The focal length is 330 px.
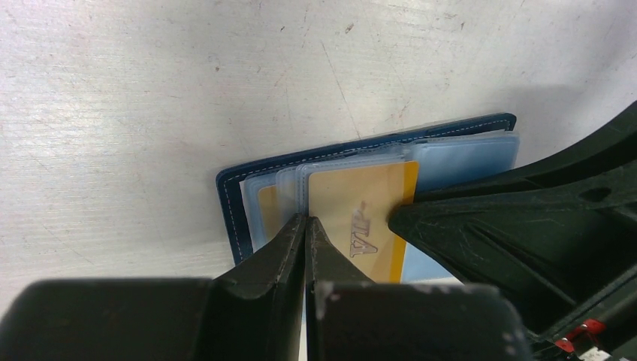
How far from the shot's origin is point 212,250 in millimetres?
155

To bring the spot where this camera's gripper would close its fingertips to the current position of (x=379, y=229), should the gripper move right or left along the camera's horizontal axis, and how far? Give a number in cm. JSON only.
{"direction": "right", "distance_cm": 3.8}

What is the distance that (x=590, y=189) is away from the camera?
0.121 metres

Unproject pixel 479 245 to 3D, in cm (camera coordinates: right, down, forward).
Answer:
(7.3, 2.7, 14.4)

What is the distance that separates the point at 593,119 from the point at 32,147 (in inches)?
11.57

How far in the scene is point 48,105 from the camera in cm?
10.4

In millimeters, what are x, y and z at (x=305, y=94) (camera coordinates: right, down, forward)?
(-5, -37, 133)

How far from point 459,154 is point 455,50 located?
0.050 m

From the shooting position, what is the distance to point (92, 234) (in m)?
0.130

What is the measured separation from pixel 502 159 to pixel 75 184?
0.653 ft

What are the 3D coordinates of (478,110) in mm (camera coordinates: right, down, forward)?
(85, -39, 169)

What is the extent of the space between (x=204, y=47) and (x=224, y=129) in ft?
0.100

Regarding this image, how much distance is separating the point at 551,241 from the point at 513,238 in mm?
14

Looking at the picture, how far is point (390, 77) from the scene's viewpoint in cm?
14.2

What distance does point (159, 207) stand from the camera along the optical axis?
0.135 m

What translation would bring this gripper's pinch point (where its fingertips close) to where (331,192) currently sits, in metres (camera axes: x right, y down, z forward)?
(0.012, -0.013, 0.002)

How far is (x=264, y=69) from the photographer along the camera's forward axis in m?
0.122

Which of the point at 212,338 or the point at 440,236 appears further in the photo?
the point at 440,236

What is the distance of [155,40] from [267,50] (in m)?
0.038

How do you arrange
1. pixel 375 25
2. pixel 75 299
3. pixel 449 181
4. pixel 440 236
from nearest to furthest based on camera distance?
pixel 75 299
pixel 375 25
pixel 440 236
pixel 449 181

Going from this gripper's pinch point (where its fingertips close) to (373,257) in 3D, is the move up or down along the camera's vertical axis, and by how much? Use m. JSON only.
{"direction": "down", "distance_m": 0.023}

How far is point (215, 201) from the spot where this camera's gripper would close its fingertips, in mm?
41

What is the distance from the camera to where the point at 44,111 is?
0.105 m

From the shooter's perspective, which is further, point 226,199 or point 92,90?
point 226,199

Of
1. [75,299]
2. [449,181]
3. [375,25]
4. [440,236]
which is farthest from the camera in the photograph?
[449,181]

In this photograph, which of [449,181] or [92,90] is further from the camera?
[449,181]

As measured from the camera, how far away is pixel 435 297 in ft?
0.104
